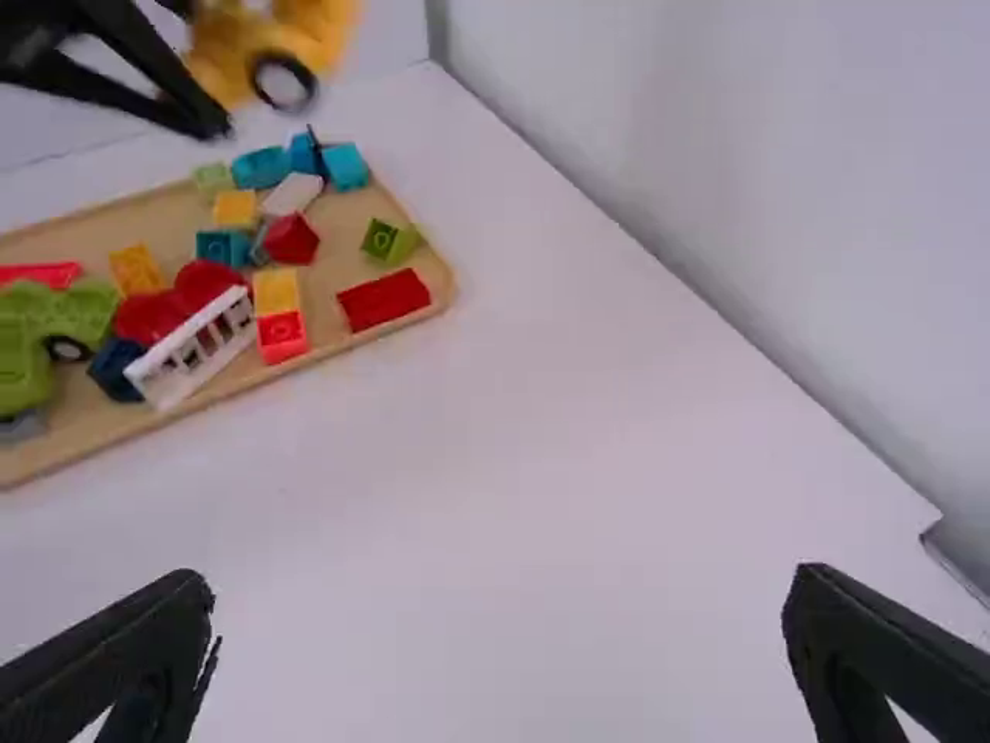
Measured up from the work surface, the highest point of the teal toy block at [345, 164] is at 4 cm.
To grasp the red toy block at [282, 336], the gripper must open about 3 cm.
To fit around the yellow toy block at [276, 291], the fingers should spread 3 cm.
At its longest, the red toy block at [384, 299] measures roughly 6 cm.
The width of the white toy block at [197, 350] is 4 cm.
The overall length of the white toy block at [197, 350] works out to 10 cm.
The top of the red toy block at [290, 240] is 3 cm above the work surface.
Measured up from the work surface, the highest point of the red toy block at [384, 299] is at 3 cm.
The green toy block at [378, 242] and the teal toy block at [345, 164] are 11 cm apart.
